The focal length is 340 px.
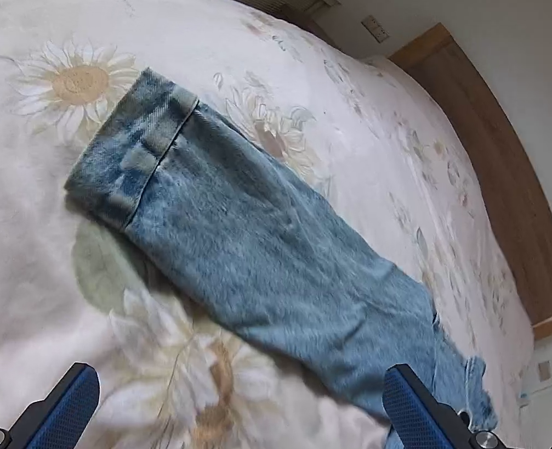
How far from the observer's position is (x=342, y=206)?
35.5 centimetres

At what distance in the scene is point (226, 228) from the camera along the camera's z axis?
20.2 cm

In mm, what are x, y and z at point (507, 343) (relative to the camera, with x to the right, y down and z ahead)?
(1025, 464, 1140)

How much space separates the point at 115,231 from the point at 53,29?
0.597ft

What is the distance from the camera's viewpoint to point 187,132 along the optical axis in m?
0.189

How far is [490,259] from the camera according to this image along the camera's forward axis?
1160 mm

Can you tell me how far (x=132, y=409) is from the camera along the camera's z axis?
0.397 ft

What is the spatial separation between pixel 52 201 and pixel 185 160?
0.078m

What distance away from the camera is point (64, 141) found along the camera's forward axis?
0.485 ft

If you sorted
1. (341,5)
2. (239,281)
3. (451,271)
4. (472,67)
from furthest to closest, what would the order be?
1. (341,5)
2. (472,67)
3. (451,271)
4. (239,281)

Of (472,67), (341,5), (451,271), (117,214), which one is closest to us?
(117,214)

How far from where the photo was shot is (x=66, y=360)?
10.9cm

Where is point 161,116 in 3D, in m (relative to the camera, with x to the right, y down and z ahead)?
(-0.063, -0.063, 0.178)

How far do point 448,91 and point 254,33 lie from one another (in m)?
1.433

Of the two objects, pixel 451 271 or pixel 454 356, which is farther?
pixel 451 271

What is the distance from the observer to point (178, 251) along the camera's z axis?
16.8 centimetres

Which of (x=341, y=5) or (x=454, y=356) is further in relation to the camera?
(x=341, y=5)

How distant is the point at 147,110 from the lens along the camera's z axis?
0.173m

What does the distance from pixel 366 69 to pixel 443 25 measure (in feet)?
2.760

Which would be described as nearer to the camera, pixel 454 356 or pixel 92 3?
pixel 92 3

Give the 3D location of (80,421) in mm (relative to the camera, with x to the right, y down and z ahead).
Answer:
(-60, 60, 78)

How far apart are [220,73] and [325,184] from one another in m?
0.151

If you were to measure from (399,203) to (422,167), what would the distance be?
1.563ft
